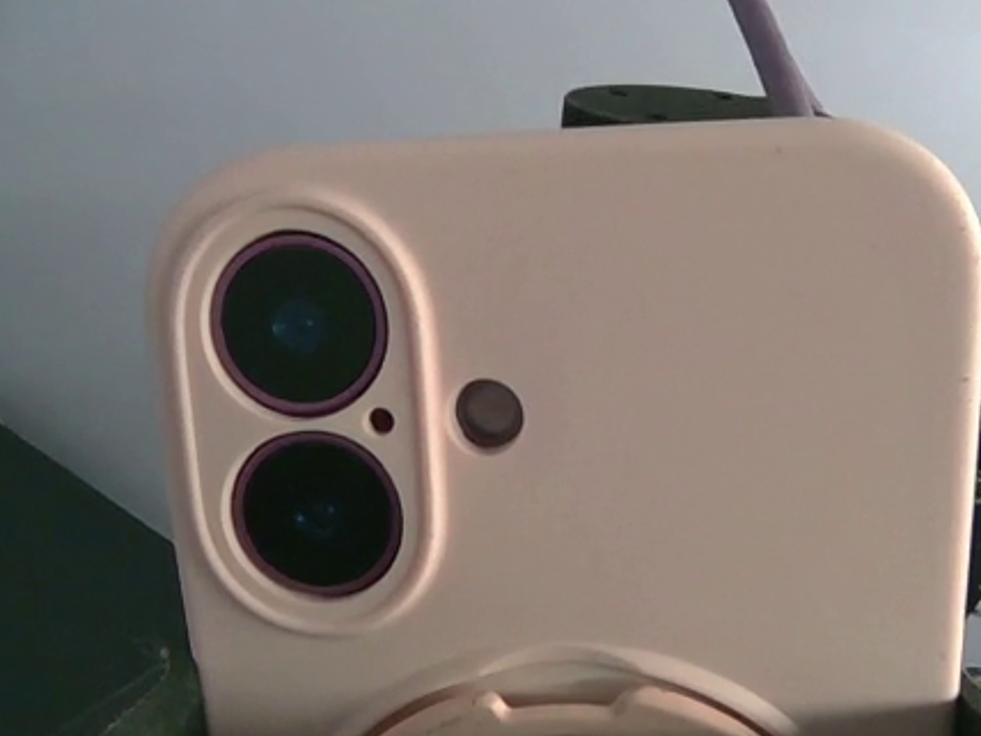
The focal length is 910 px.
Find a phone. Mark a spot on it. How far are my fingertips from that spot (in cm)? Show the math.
Where the fingertips would meet: pixel (573, 717), depth ≈ 9.6 cm
Phone: pixel (574, 434), depth ≈ 8.3 cm
Forward = object depth - fingertip depth = 8.3 - 9.6 = -1.3 cm
Right of the fingertips ≈ 0.0 cm
Down from the fingertips ≈ -3.0 cm
Distance = √(forward² + right² + down²) = √((-1.3)² + 0.0² + (-3.0)²) = 3.3 cm
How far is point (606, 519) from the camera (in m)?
0.085
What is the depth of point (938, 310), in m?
0.080
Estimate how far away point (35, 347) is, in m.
0.700
